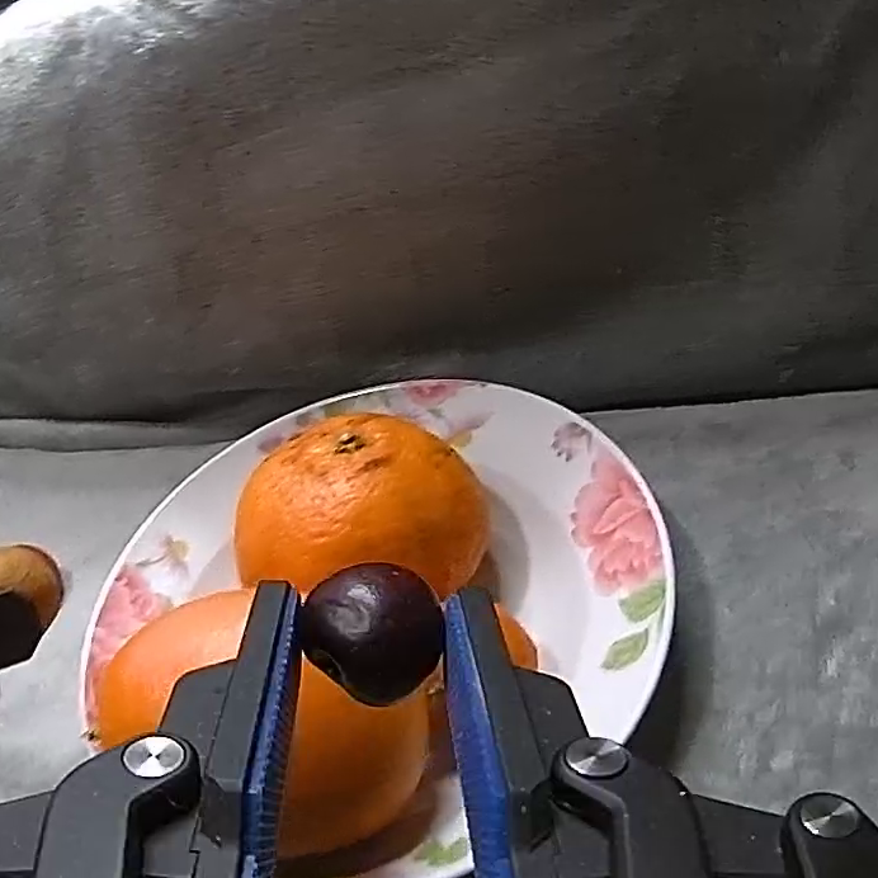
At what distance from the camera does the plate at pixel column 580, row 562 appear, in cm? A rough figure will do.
It's about 21 cm away.

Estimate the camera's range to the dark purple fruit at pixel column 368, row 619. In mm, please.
It's 120 mm away.

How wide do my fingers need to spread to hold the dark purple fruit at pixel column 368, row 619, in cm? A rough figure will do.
Something like 2 cm.

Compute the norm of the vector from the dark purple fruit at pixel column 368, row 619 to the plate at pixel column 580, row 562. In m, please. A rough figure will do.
~0.11 m

